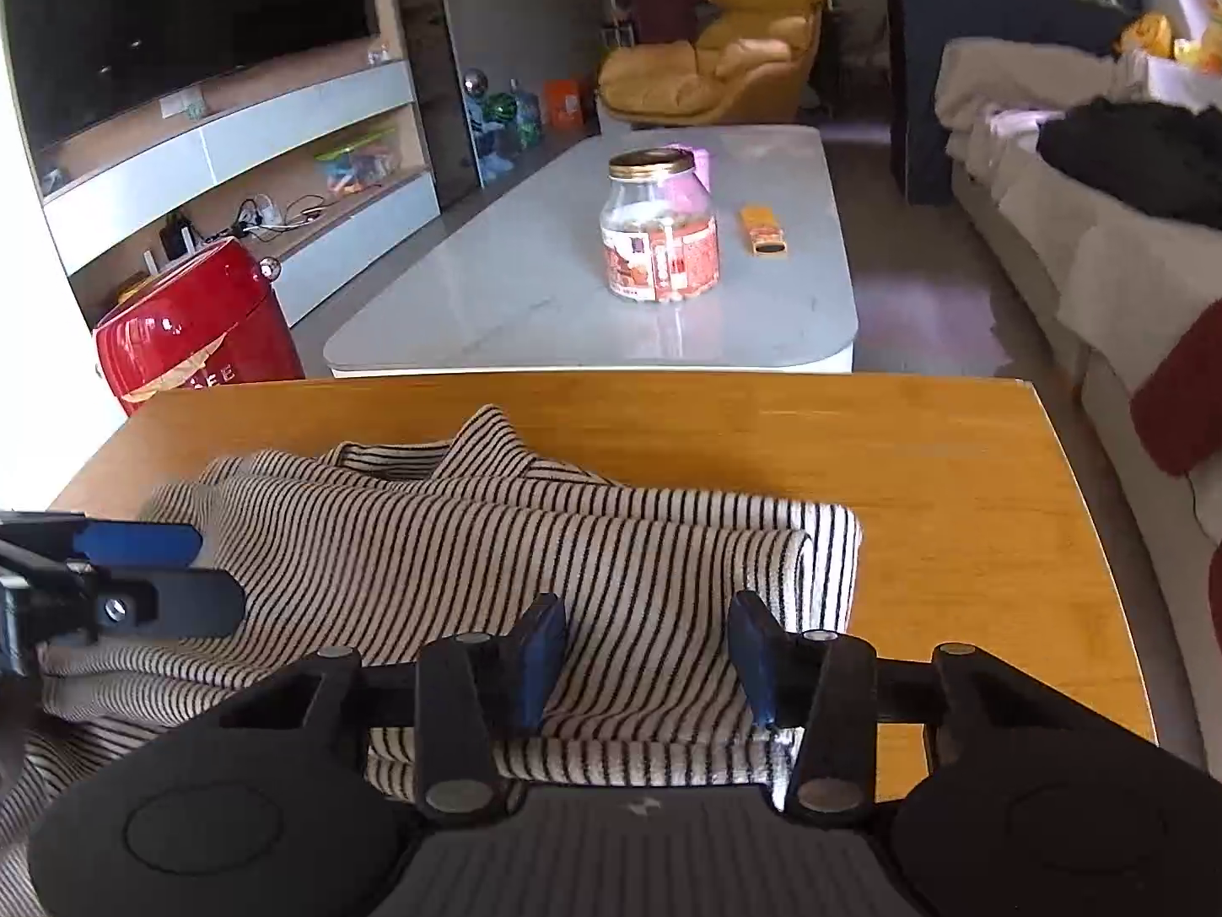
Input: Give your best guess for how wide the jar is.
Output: 11.5 cm
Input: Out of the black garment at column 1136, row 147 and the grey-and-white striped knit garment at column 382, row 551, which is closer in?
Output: the grey-and-white striped knit garment
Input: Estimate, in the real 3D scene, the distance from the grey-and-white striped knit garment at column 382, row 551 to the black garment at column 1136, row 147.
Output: 126.5 cm
